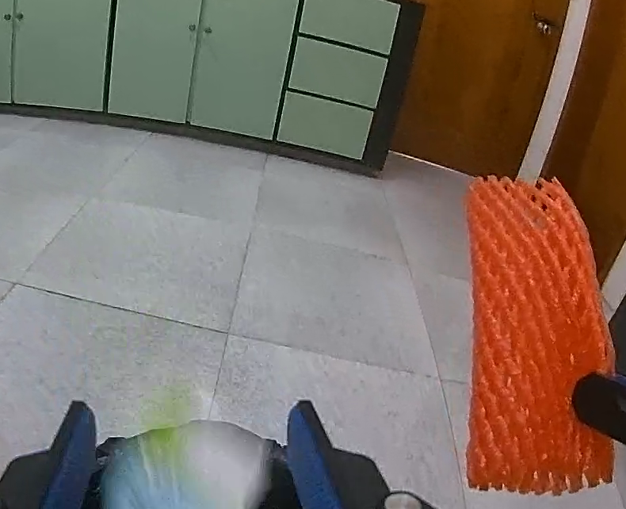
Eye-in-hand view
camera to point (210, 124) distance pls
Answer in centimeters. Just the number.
196.2
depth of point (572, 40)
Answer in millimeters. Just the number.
2217
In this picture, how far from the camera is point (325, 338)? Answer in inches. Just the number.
42.8
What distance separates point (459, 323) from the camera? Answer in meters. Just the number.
1.302
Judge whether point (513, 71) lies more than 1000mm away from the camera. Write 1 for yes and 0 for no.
1
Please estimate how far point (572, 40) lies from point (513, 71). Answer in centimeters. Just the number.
42.6
